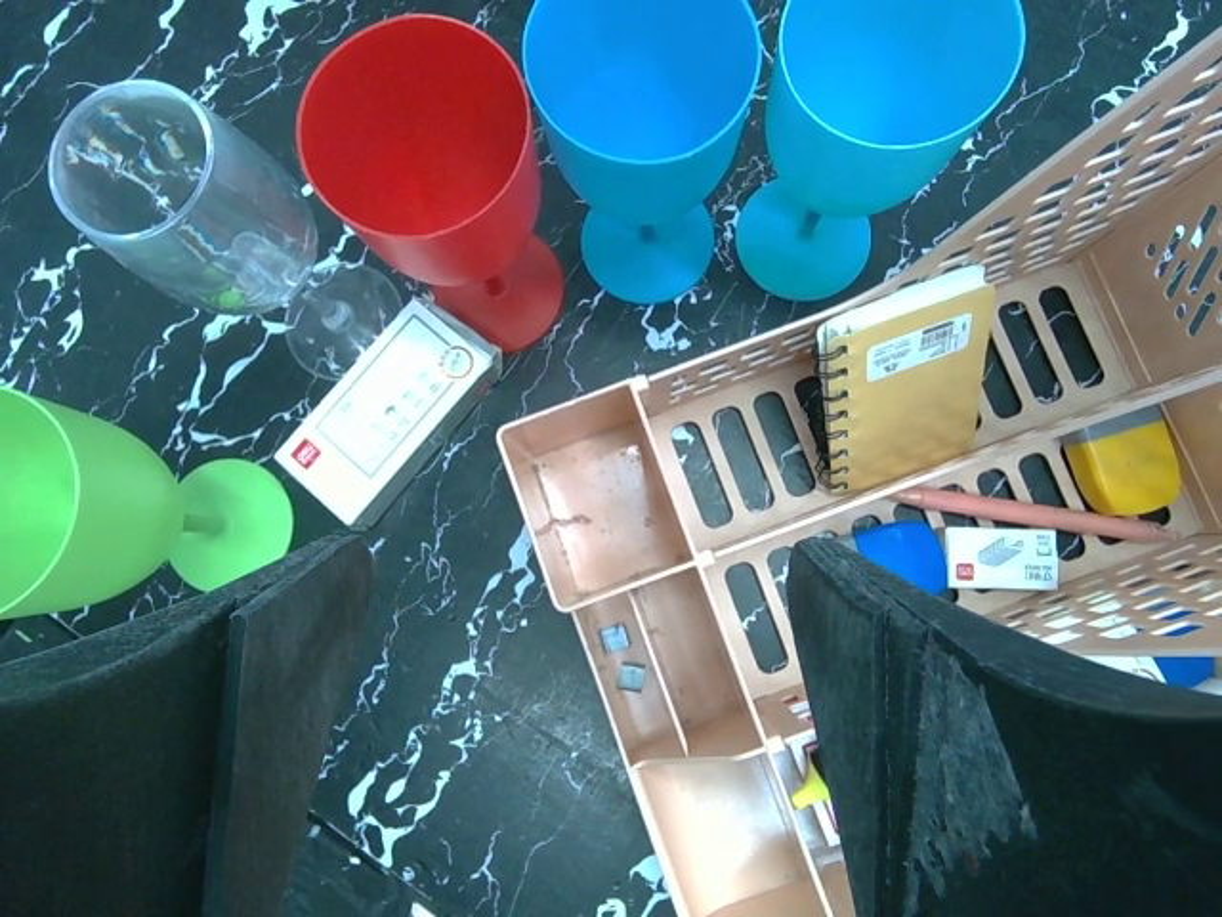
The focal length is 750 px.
Taking x to grow rightward, would the offset dx = x_object - x_centre for the small white box at pixel column 388, row 415 be positive or negative?
Answer: negative
Using clock directions with 12 straight ahead, is the small white box at pixel column 388, row 415 nearer 3 o'clock or 9 o'clock for someone in front of the camera facing it?
Answer: 3 o'clock
Measuring x from the photo's centre, increasing to the left, is the notebook at pixel column 902, row 358's horizontal error positive or negative?
Answer: negative
